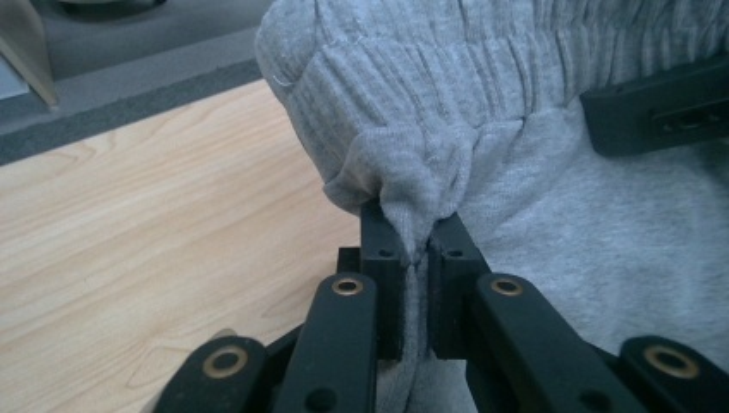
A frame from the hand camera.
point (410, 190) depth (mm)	88
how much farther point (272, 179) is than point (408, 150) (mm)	162
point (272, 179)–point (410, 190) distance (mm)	178
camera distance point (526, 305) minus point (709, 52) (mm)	-33
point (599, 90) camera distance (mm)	108
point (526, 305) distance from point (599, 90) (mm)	78
